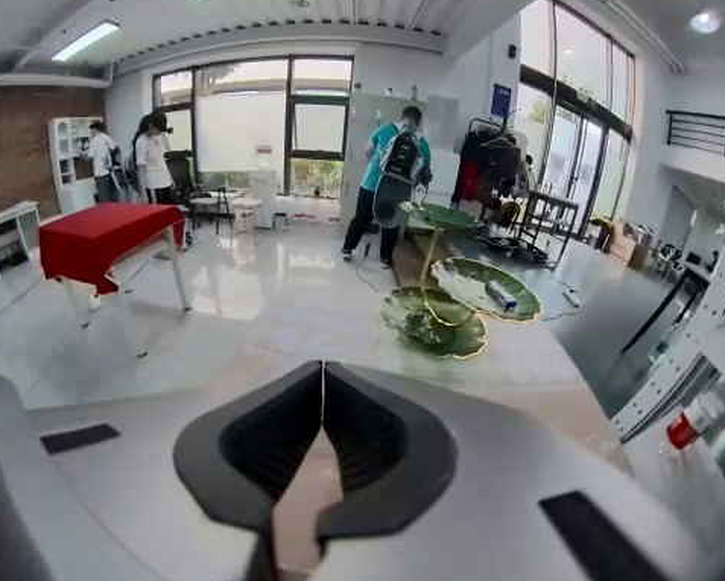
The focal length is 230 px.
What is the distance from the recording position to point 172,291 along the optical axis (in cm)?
157.5

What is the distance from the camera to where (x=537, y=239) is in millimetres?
3094

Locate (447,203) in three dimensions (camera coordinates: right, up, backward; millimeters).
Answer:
(1112, 1080, -2755)

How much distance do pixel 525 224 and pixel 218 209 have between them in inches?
173.03

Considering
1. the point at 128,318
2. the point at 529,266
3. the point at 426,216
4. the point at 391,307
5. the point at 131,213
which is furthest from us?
the point at 529,266

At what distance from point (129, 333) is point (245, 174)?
301.2cm

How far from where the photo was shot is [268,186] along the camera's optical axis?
2.712 m

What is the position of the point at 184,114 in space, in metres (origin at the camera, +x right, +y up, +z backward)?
(-2.904, 2.852, -2.416)

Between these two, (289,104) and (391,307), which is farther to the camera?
(289,104)

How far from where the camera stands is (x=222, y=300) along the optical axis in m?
1.640

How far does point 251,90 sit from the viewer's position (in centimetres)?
240.9

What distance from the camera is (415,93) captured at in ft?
6.923

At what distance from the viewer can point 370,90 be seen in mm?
2322

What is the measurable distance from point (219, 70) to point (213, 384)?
4.404 m

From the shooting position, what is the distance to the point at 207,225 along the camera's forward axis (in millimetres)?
2824

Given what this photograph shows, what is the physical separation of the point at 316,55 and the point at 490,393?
4.018 m

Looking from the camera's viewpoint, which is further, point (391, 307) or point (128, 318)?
point (128, 318)
